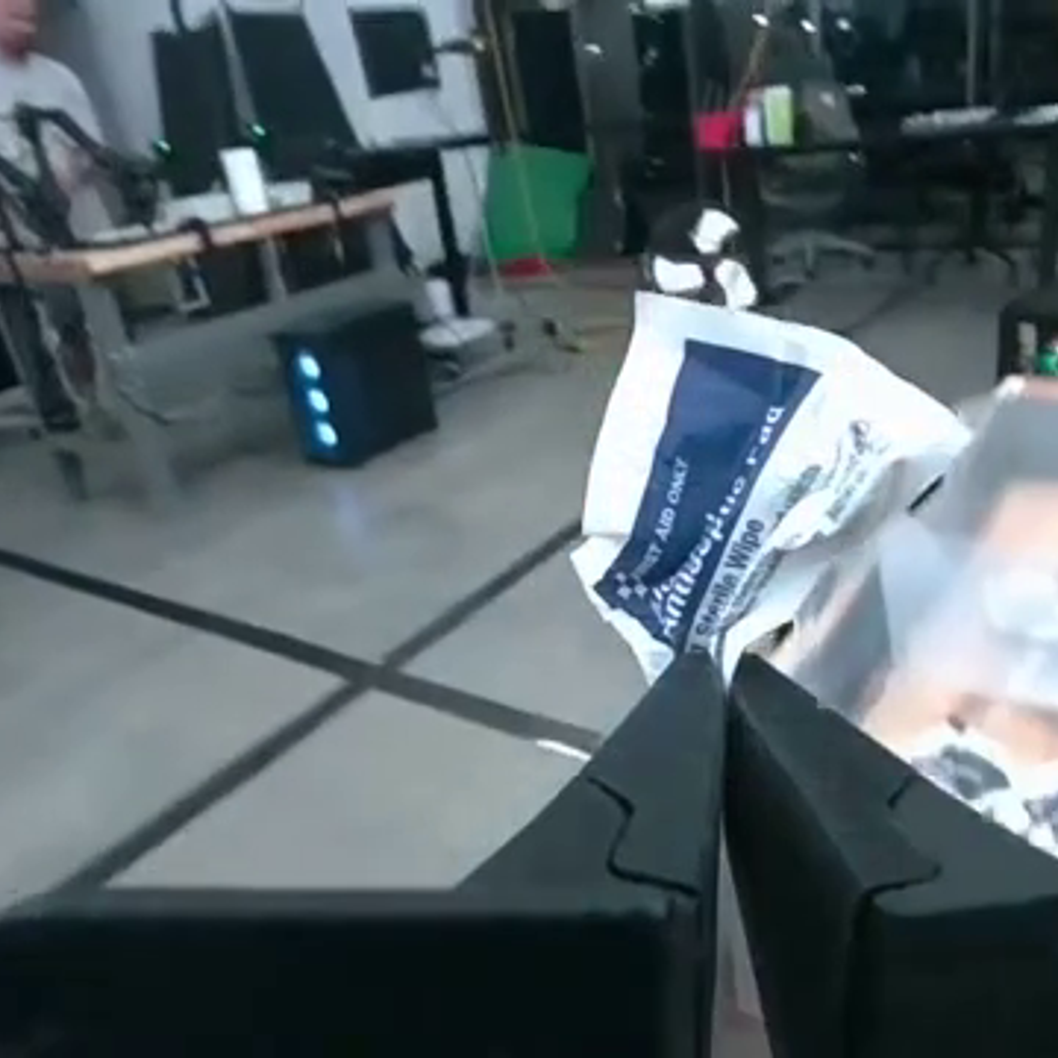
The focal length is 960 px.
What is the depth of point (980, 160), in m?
4.120
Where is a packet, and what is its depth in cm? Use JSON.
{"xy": [768, 442], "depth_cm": 12.7}
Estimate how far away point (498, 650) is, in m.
1.950
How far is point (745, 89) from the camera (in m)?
3.998
